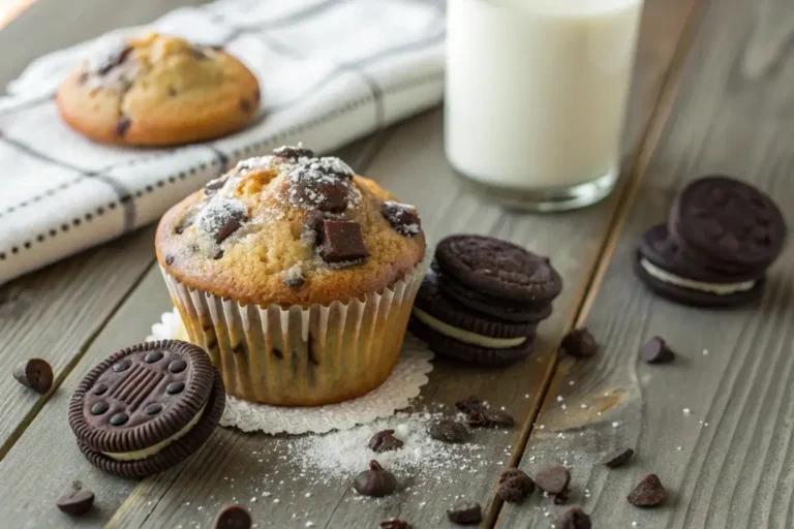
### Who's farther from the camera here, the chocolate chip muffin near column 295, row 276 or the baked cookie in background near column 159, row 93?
The baked cookie in background

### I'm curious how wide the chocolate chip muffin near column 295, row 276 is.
Roughly 3 in

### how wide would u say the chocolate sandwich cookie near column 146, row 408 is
Roughly 2 in

